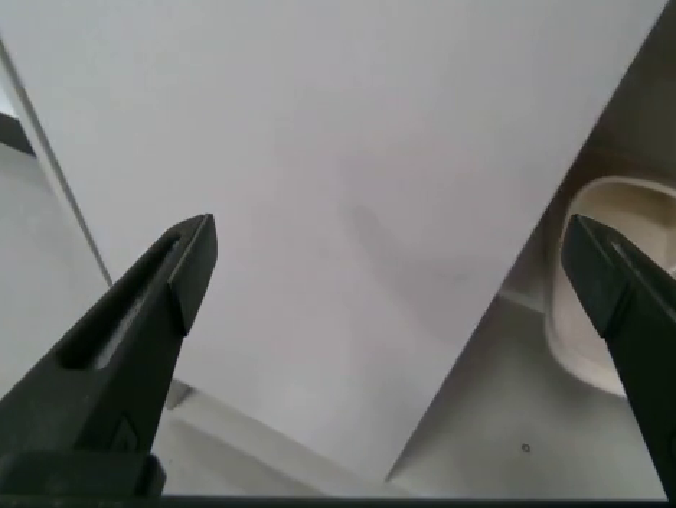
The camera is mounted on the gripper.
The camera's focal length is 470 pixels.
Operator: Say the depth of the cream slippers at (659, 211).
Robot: 362 mm.
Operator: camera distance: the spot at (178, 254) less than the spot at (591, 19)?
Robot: Yes.
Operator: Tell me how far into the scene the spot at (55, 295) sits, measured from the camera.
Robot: 730 mm.
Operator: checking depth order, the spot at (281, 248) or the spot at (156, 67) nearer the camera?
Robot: The spot at (156, 67).
